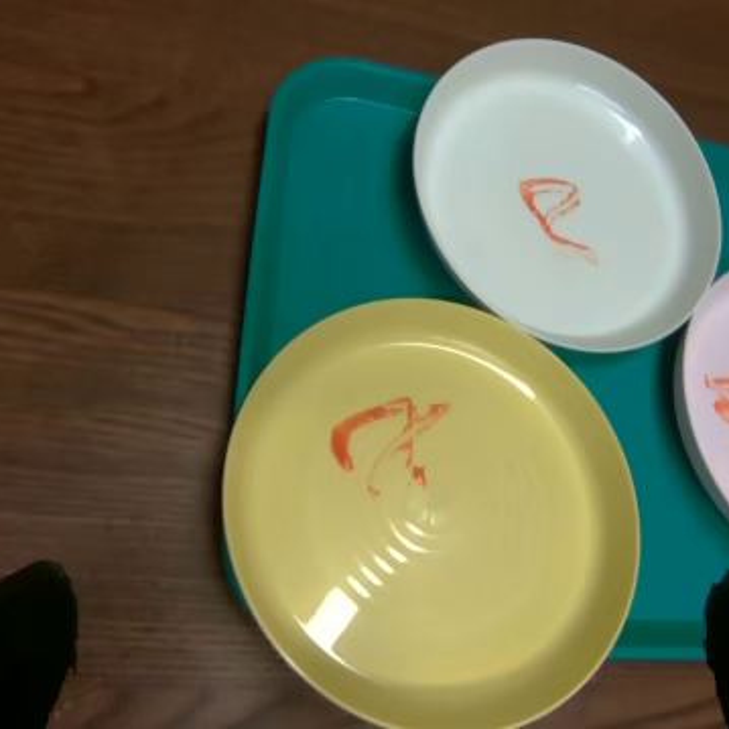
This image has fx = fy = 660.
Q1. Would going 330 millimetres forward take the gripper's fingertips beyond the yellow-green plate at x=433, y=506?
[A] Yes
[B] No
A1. [A] Yes

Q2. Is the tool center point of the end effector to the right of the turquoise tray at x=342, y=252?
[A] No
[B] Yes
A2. [B] Yes

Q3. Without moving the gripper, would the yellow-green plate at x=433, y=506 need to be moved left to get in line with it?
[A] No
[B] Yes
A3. [B] Yes

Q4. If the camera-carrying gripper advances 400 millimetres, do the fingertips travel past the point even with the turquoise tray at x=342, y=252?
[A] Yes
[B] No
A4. [A] Yes

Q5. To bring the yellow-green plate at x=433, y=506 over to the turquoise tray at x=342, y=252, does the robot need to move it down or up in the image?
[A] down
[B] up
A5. [B] up

